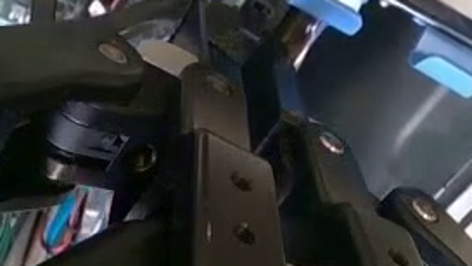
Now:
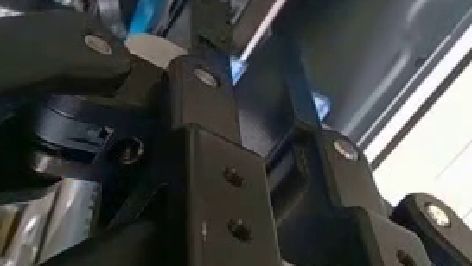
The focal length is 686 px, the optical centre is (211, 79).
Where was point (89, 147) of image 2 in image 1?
on the gripper
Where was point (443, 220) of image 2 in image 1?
on the gripper
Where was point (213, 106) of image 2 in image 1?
on the gripper
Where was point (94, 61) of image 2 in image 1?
on the gripper
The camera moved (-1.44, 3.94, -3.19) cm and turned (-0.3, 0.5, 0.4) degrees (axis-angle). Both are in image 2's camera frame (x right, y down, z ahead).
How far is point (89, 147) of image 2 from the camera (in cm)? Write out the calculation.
Same point in image 1: it moves with the camera, so can't triangulate
Depth ≈ 11.4 cm
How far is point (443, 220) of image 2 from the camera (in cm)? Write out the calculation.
Same point in image 1: it moves with the camera, so can't triangulate
Depth ≈ 11.5 cm
